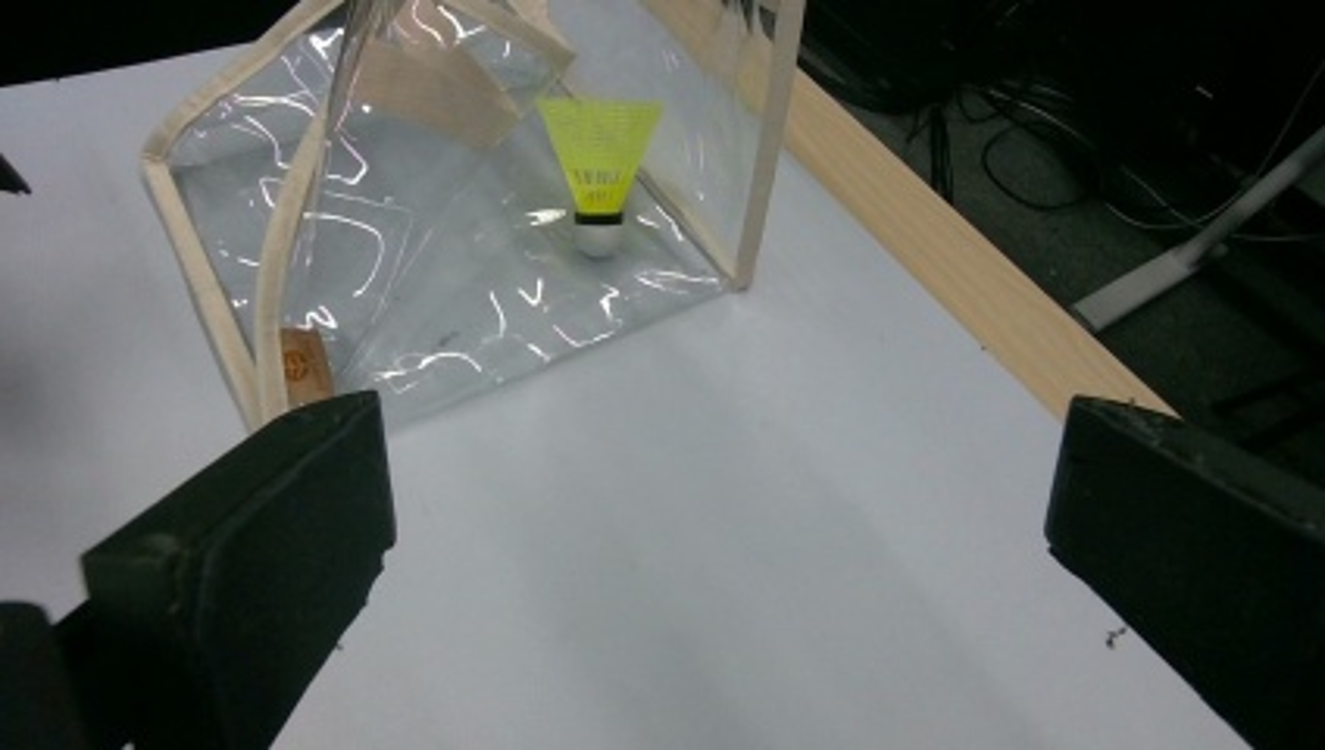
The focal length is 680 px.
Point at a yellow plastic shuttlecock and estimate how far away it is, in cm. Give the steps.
Location: (601, 129)
Edge pixels: (594, 254), (600, 101)
Span in pixels = √((600 − 594)² + (254 − 101)²) = 153 px
Real span ≈ 7.6 cm
Depth = focal length × real span ÷ span in pixels = 680 × 7.6 ÷ 153 = 33.8 cm
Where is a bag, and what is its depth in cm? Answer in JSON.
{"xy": [460, 176], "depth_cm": 39.1}
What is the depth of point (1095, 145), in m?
1.593
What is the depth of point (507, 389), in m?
0.322
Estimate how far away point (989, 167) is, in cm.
151.1
